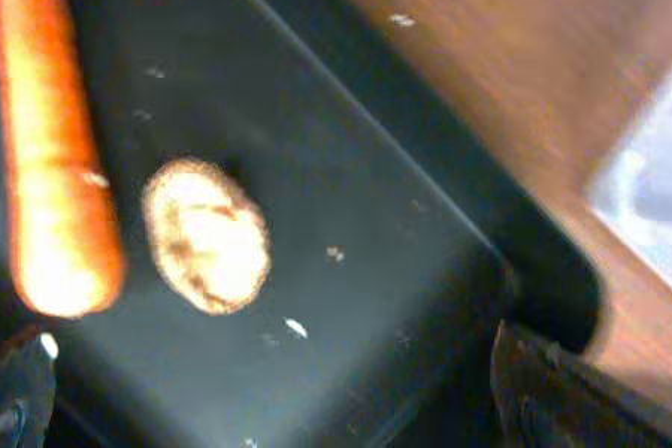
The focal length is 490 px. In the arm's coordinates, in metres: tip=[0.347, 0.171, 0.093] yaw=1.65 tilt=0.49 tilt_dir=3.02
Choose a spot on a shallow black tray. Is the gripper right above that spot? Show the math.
Shallow black tray: pixel (247, 76)
Spot straight below the gripper: (248, 278)
Offset right in the image ≈ -0.001 m
Offset up in the image ≈ 0.078 m
Image right, in the arm's axes = (cos(yaw), sin(yaw)) = (cos(1.65), sin(1.65)) = (-0.079, 0.997)
Image up, in the arm's axes = (-sin(yaw), cos(yaw)) = (-0.997, -0.079)
Move = offset right · image right + offset up · image up = -0.001 · (-0.079, 0.997) + 0.078 · (-0.997, -0.079) = (-0.078, -0.007) m
Target = tip + move = (0.347, 0.171) + (-0.078, -0.007) = (0.269, 0.164) m
Distance to move = √((-0.078)² + (-0.007)²) = 0.078 m
Lined up (within 0.02 m)? 0.078 ≥ 0.02, so no
